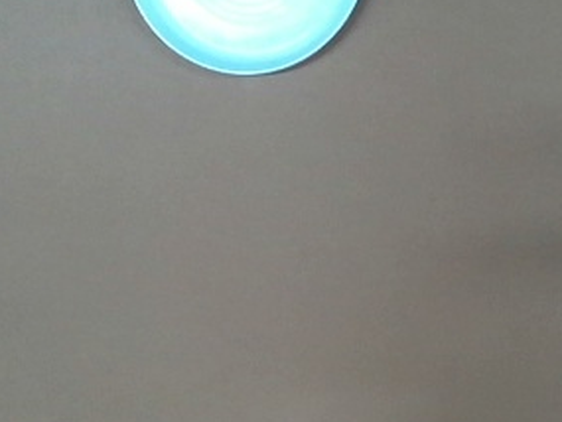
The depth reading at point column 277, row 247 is 63 centimetres.
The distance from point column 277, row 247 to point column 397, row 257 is 10 centimetres.
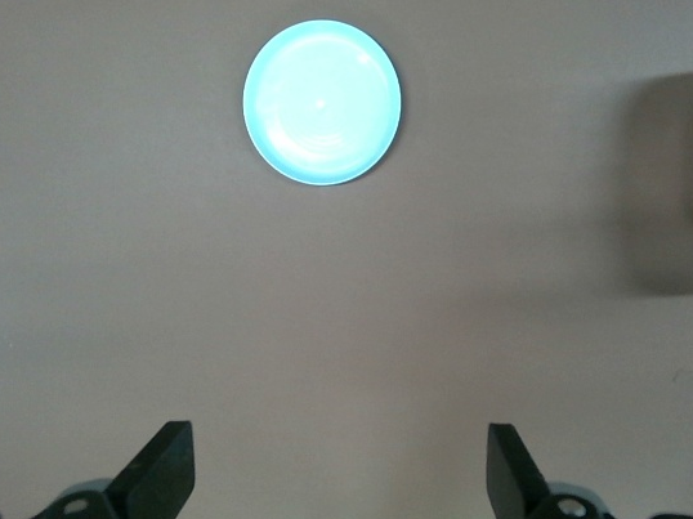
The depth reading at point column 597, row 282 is 59 centimetres.
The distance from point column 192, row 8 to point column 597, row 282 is 59 centimetres.
